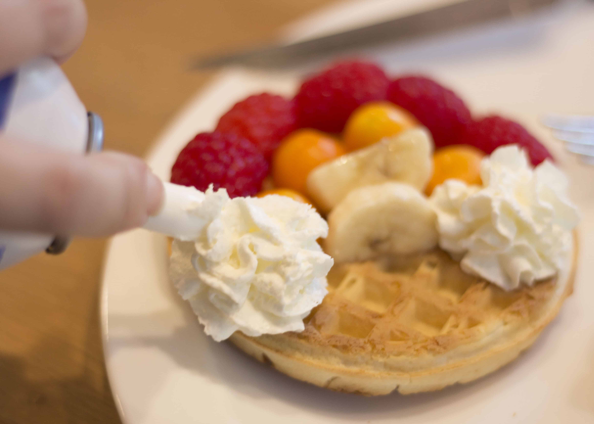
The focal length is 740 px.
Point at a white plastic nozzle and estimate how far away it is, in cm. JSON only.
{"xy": [178, 213], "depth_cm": 15.9}
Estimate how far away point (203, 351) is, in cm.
18.9
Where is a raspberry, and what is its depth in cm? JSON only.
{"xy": [221, 164], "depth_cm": 19.6}
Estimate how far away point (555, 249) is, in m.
0.191
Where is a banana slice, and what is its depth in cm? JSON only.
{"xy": [373, 167], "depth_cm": 20.1}
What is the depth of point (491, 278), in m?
0.192
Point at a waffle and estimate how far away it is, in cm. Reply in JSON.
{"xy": [408, 328], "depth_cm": 18.4}
